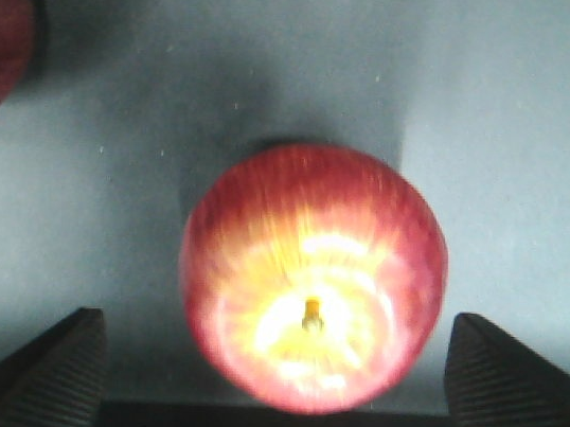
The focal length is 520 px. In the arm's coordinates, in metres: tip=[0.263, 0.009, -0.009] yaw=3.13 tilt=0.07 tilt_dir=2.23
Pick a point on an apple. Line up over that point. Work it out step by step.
Apple: at (314, 264)
Where the gripper would land: (283, 307)
Error right in the picture: about 0.007 m
Error up in the picture: about 0.013 m
Picture right, in the arm's axes = (cos(yaw), sin(yaw)) = (cos(3.13), sin(3.13)) = (-1.000, 0.012)
Picture up, in the arm's axes = (-sin(yaw), cos(yaw)) = (-0.012, -1.000)
Move = error right * picture right + error up * picture up = 0.007 * (-1.000, 0.012) + 0.013 * (-0.012, -1.000) = (-0.007, -0.013) m
Target = tip + move = (0.263, 0.009) + (-0.007, -0.013) = (0.256, -0.004) m
Distance to move = sqrt((-0.007)^2 + (-0.013)^2) = 0.015 m
Lined up already (within 0.02 m)? 0.015 < 0.02, so yes
